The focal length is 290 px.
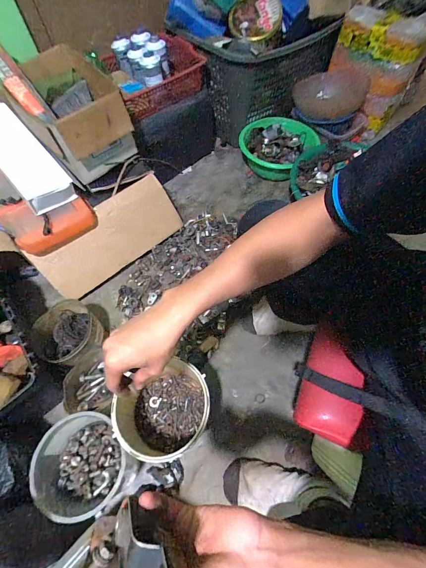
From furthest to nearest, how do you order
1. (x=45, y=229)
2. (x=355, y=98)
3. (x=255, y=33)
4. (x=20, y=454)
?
(x=355, y=98) → (x=255, y=33) → (x=45, y=229) → (x=20, y=454)

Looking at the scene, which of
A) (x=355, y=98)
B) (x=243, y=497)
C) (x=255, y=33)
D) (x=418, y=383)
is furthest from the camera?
(x=355, y=98)

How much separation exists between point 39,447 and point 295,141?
1.101 meters

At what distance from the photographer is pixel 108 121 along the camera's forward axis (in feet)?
2.401

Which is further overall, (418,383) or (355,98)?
(355,98)

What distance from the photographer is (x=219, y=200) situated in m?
1.018

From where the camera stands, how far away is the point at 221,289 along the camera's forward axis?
1.175ft

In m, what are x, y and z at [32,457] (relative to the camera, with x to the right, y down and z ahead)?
(-0.326, 0.313, 0.533)

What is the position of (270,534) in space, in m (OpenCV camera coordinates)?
(0.039, 0.172, 0.203)

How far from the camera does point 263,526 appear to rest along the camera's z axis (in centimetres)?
20.7

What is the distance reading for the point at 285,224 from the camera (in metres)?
0.361

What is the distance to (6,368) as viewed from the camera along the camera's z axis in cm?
59.7

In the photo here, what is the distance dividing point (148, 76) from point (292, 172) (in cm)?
50.5

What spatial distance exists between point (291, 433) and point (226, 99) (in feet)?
3.363

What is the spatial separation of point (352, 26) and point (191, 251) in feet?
2.827

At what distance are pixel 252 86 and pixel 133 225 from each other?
0.578 m

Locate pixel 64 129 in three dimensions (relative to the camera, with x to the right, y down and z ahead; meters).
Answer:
(-0.346, -0.359, 0.685)

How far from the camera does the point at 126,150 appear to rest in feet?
2.698

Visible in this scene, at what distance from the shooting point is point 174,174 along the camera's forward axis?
1.095m

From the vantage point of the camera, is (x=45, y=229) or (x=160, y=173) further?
(x=160, y=173)

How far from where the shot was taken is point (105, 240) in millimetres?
856

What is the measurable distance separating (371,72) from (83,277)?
1.092 metres
